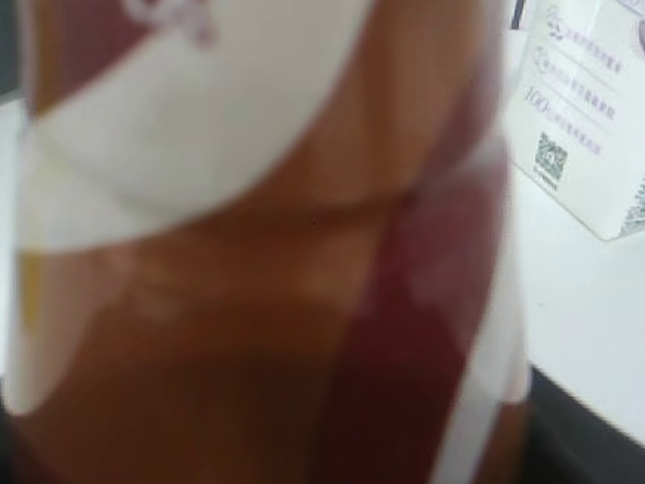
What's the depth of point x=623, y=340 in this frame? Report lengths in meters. Around 0.172m.
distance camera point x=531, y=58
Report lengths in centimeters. Maybe 21.3cm.
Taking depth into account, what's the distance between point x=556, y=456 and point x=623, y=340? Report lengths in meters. Approximately 0.100m.
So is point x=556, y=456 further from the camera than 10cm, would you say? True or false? False
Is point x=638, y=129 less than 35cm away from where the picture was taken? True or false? True
